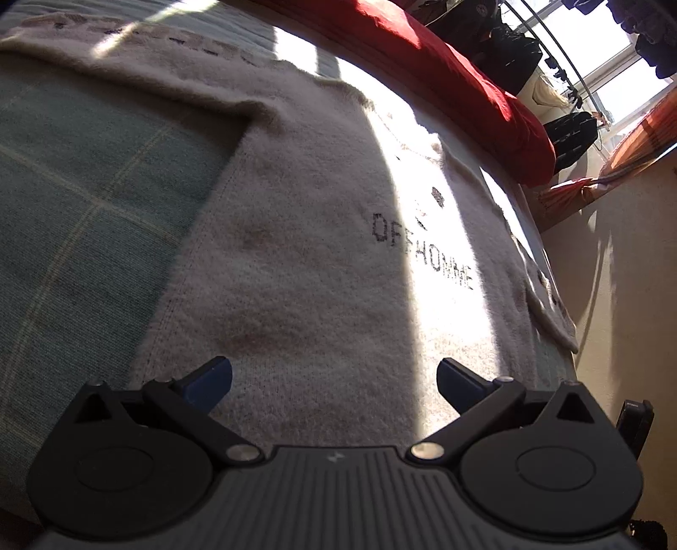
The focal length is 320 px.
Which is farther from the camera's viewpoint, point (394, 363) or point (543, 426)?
point (394, 363)

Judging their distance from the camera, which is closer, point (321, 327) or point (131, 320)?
point (131, 320)

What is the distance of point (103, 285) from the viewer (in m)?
0.14

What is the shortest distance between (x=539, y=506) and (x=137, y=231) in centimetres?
21.4

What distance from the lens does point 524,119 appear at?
814mm

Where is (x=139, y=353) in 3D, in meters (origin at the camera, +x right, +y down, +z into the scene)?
(-0.092, 0.032, 0.125)

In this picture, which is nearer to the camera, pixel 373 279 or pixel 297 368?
pixel 297 368

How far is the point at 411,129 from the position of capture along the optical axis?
0.45 metres

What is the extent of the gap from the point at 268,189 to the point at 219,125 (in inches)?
3.46

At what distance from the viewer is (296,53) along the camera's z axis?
16.66 inches

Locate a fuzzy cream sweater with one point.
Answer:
[321, 262]

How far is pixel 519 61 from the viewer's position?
1453 millimetres

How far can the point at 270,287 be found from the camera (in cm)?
19.1

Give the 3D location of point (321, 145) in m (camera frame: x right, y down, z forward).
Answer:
(-0.013, -0.137, 0.288)

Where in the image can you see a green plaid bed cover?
(76,220)

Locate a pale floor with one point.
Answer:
(626, 296)

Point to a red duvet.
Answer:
(457,71)

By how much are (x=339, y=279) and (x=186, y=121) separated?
7.40 inches

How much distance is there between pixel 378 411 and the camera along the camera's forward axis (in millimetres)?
200

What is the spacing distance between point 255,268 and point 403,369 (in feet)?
0.43

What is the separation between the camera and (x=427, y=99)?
684 millimetres
